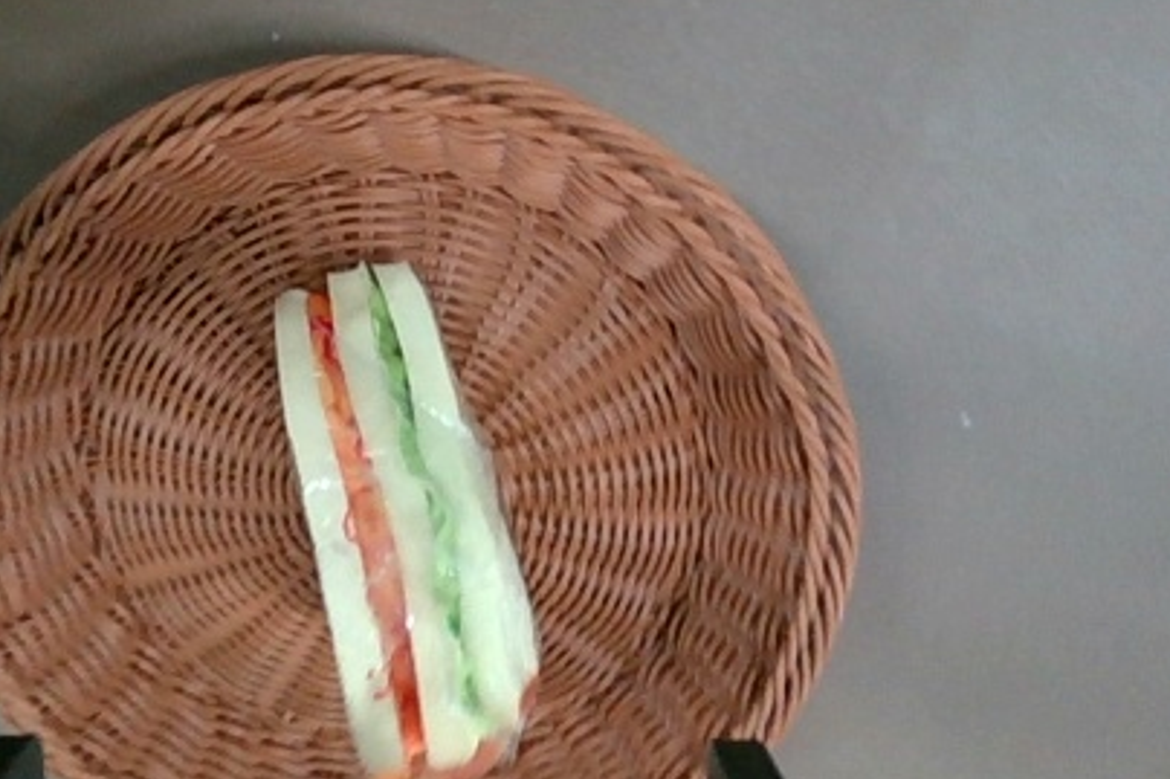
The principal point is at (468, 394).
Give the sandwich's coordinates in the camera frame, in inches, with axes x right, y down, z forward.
(-0.6, 1.6, 12.3)
